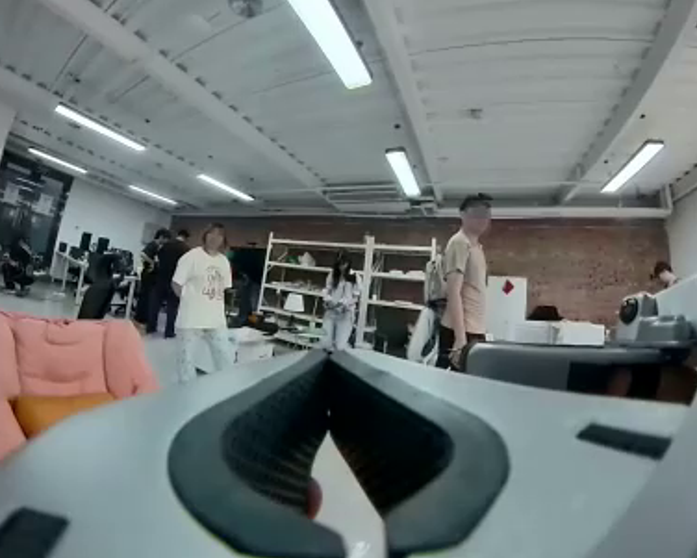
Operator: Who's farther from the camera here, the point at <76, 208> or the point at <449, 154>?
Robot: point at <76, 208>
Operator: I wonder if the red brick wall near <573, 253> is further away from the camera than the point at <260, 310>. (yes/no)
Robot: No
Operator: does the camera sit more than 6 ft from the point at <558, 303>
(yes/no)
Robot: Yes
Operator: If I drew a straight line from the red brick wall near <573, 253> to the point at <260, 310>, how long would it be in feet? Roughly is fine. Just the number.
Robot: 18
